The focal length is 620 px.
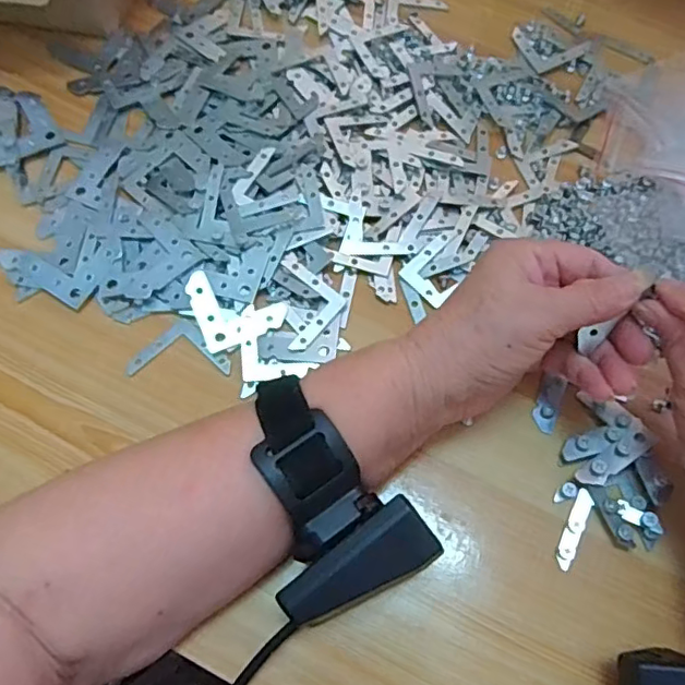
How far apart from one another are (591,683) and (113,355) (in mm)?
288

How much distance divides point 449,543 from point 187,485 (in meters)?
0.13

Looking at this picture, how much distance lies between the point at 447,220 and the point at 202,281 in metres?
0.15

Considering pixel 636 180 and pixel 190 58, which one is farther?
pixel 190 58

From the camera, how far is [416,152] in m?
0.40

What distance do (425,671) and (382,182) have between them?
0.27 metres

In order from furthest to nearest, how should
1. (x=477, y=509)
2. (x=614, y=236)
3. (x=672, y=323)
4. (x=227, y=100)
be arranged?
(x=227, y=100), (x=614, y=236), (x=477, y=509), (x=672, y=323)

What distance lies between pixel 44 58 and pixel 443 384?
368mm

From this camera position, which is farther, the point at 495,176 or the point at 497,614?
the point at 495,176

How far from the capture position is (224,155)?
1.271 feet

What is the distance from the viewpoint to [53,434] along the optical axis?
32.4 centimetres

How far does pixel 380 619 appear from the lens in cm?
28.1

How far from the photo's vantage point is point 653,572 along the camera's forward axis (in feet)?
0.94

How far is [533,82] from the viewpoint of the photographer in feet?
1.39

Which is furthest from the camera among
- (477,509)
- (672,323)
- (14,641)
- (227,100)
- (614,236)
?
(227,100)

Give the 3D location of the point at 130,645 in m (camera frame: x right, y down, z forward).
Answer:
(-0.086, 0.123, 0.248)

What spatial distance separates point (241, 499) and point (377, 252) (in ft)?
0.57

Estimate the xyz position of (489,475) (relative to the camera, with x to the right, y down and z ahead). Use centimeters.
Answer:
(7.6, 6.8, 31.2)

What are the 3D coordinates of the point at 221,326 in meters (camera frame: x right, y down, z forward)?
(-0.065, -0.008, 0.340)

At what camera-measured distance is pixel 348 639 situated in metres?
0.28

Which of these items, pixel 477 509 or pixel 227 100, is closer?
pixel 477 509

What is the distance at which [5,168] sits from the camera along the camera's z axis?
1.293ft

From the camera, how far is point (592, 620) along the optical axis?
27.7cm
